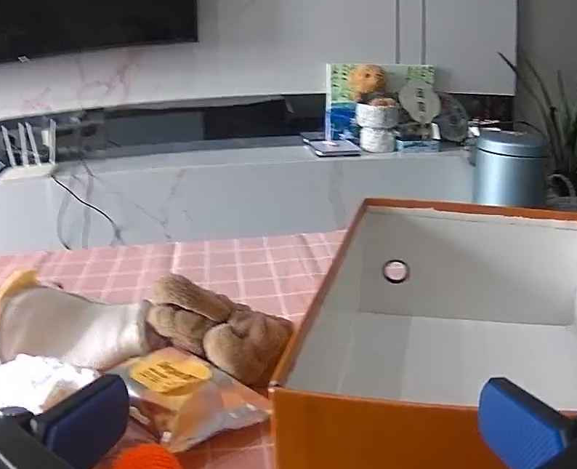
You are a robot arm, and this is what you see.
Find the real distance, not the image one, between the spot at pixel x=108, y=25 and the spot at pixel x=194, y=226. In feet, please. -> 2.4
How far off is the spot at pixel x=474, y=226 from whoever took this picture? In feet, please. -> 1.5
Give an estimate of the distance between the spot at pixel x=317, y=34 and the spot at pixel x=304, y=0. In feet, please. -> 0.4
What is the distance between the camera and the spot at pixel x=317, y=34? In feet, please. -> 6.0
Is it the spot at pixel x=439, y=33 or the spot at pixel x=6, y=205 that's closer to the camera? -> spot at pixel x=6, y=205
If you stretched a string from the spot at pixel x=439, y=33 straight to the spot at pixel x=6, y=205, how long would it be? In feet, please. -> 5.3
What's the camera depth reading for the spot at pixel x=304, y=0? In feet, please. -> 5.8
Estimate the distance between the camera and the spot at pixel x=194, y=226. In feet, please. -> 5.6
